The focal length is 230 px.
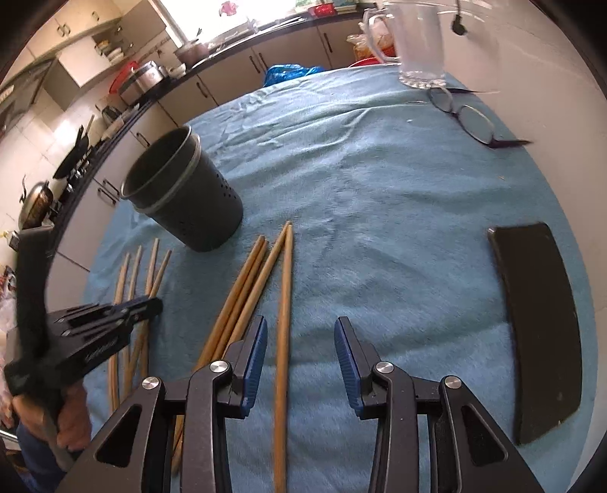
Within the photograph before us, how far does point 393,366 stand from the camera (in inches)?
2.99

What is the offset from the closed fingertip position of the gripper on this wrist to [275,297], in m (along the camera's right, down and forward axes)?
(-0.019, -0.010, 0.046)

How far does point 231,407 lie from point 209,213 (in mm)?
162

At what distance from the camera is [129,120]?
0.893m

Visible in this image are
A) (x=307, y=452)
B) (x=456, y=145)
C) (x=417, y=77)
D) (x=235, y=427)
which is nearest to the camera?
(x=307, y=452)

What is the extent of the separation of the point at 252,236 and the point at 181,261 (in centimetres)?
8.9

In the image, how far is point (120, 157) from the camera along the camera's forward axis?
0.859 m

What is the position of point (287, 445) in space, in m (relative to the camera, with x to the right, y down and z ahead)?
(-0.008, 0.123, 0.121)

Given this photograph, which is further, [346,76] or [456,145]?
[346,76]

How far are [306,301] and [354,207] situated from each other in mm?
87

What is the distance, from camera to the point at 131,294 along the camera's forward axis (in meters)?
0.234

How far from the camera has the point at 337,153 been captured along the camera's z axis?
0.731 feet

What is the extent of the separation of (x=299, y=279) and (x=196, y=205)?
0.103 meters

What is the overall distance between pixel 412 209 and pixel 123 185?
24.9 cm

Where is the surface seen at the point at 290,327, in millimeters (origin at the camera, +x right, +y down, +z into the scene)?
(-6, 46, 160)

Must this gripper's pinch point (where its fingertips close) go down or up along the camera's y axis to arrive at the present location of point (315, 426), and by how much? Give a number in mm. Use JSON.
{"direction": "down", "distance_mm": 69}

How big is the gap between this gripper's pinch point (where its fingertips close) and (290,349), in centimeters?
3.4

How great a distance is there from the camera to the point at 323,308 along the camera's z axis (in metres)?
0.159

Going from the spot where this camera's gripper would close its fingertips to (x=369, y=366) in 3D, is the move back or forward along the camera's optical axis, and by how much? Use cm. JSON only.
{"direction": "back", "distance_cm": 5.0}

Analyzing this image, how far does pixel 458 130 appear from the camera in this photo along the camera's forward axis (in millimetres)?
188

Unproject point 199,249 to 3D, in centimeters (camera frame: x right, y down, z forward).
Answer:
(-10.0, -1.3, 21.9)

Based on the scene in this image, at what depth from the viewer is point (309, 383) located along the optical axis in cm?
13.8

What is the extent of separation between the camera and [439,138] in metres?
0.191

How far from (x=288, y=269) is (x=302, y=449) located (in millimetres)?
132

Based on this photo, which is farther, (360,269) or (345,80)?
(345,80)

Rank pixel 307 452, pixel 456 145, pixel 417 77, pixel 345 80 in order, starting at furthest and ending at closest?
pixel 345 80, pixel 417 77, pixel 456 145, pixel 307 452

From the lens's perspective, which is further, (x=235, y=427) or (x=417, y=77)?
(x=417, y=77)
